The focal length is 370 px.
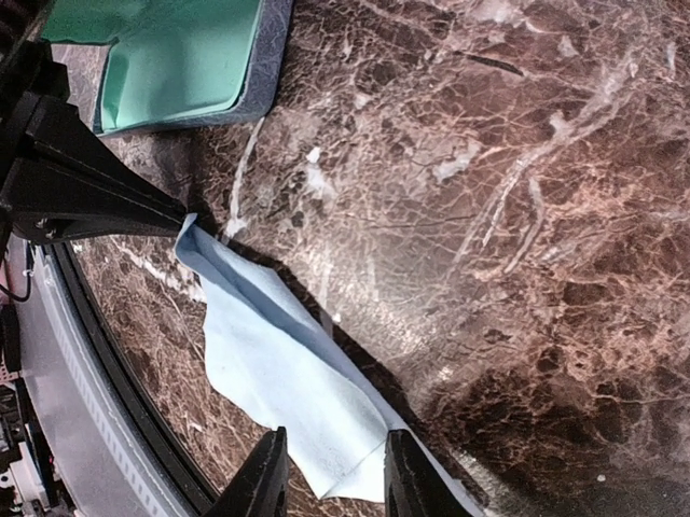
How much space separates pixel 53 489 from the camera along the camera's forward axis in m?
0.58

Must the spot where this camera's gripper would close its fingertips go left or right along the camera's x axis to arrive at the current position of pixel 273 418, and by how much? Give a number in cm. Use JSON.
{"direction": "left", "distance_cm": 2.4}

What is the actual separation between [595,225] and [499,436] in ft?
0.21

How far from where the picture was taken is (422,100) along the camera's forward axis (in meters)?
0.10

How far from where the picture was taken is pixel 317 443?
121 mm

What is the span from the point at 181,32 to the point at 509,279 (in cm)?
19.5

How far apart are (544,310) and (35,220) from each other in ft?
0.57

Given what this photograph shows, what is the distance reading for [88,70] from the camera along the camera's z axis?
25.6 cm

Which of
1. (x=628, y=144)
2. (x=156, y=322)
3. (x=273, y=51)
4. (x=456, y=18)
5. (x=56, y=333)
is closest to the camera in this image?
(x=628, y=144)

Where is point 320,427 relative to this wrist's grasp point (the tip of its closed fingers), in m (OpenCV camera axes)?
(-0.005, 0.007, 0.027)

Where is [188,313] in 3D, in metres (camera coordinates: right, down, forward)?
(-0.071, 0.026, 0.168)

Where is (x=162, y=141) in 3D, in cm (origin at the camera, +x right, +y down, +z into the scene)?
(-9.2, -6.3, 17.6)

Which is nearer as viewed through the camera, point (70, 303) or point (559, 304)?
point (559, 304)

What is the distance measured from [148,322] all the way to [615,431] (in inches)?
8.62

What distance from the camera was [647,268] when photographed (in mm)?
69

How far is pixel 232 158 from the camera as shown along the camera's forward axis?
145 millimetres

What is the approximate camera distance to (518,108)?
8.5 cm

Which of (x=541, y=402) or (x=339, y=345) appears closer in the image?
(x=541, y=402)

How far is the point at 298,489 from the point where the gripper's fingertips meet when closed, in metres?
0.06

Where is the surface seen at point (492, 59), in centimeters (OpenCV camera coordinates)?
(4.4, -5.6, 8.7)

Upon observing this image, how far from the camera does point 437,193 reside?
0.327 ft

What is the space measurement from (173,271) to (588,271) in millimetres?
173

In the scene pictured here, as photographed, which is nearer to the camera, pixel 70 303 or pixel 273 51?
pixel 273 51

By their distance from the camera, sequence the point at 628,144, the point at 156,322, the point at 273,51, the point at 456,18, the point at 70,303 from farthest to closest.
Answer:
the point at 70,303 > the point at 156,322 > the point at 273,51 > the point at 456,18 > the point at 628,144

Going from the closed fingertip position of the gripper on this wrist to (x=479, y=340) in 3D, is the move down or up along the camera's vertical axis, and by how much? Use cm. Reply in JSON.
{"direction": "up", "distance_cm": 2.9}

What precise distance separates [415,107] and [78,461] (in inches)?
20.60

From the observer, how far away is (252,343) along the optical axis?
0.449 ft
